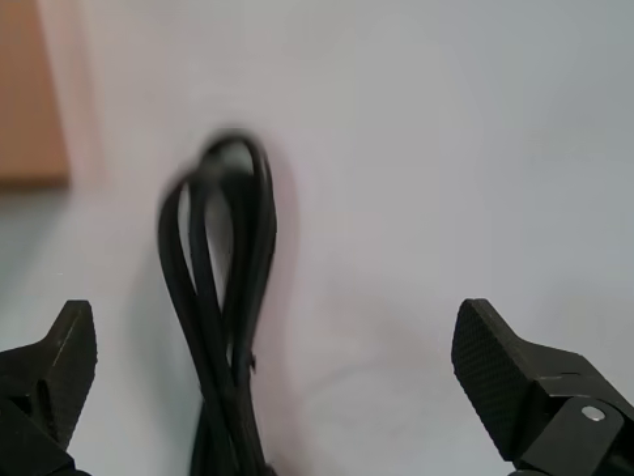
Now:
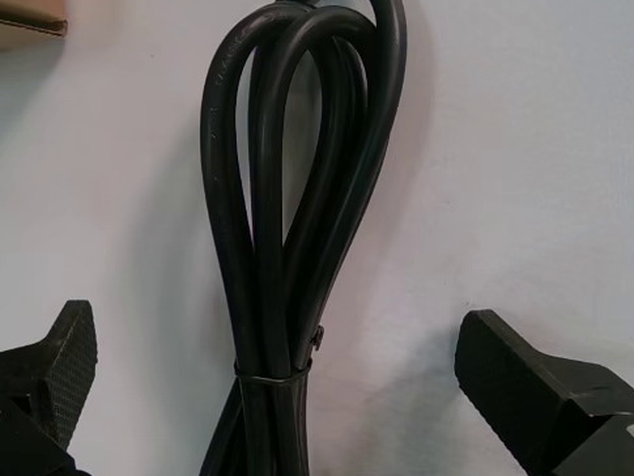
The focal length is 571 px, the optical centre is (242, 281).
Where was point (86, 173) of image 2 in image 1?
[95, 274]
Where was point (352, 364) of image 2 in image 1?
[283, 382]
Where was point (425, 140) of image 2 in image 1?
[302, 234]
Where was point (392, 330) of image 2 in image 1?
[304, 356]
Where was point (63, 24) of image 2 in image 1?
[72, 180]
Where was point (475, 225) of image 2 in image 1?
[340, 283]
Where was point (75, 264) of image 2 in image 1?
hidden
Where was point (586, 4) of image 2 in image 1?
[374, 151]
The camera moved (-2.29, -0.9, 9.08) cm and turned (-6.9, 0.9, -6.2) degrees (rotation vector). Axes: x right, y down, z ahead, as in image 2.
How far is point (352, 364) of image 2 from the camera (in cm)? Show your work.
Same point in image 1: (283, 382)
Lens distortion: small
With the camera's turn undone = (283, 382) rotated by (6.9, -0.9, 6.2) degrees = (266, 316)
Shift in x = 266 - 352 = -86 px
Pixels from centre = 266 - 242 = 24 px
Depth = (focal length * move right - pixels from centre * move ahead) / shift = (571 * (-2.29) - 24 * 9.08) / (-86) = (-1307.59 - 217.92) / (-86) = -1525.51 / (-86) = 17.7 cm
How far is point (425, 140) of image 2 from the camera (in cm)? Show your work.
Same point in image 1: (302, 234)
Lens distortion: small
With the camera's turn undone = (302, 234) rotated by (6.9, -0.9, 6.2) degrees = (302, 170)
Shift in x = 302 - 425 = -123 px
Pixels from centre = 302 - 242 = 60 px
Depth = (focal length * move right - pixels from centre * move ahead) / shift = (571 * (-2.29) - 60 * 9.08) / (-123) = (-1307.59 - 544.8) / (-123) = -1852.39 / (-123) = 15.1 cm
